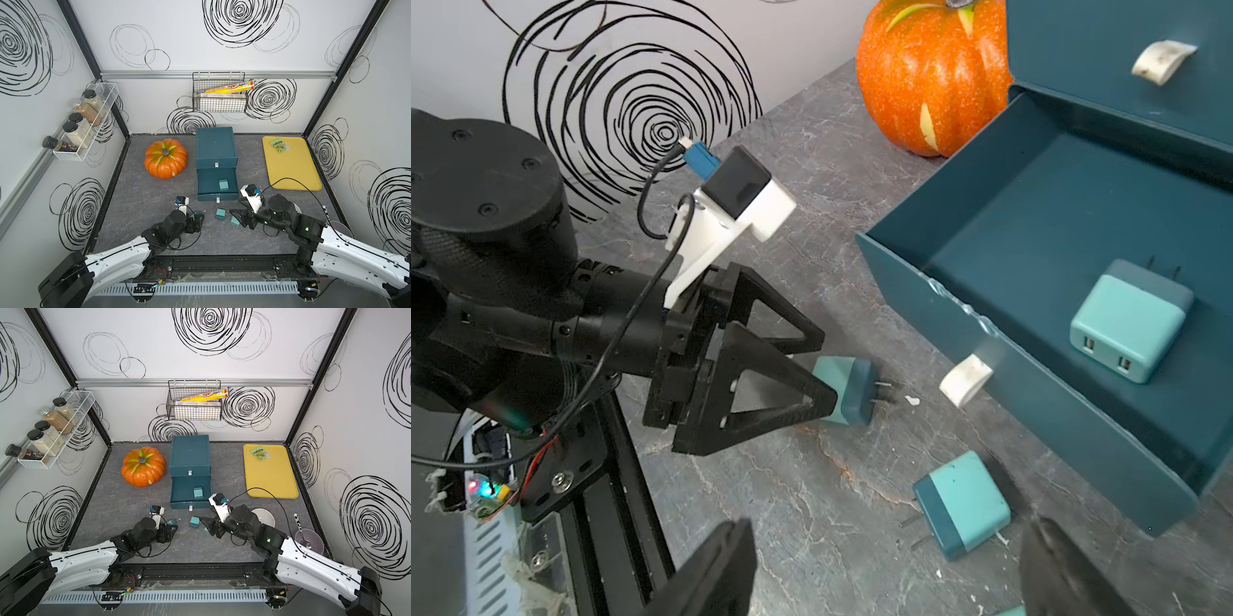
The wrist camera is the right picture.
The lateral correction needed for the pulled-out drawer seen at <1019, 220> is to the right.
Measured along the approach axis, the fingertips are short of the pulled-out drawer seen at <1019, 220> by 22.5 cm.
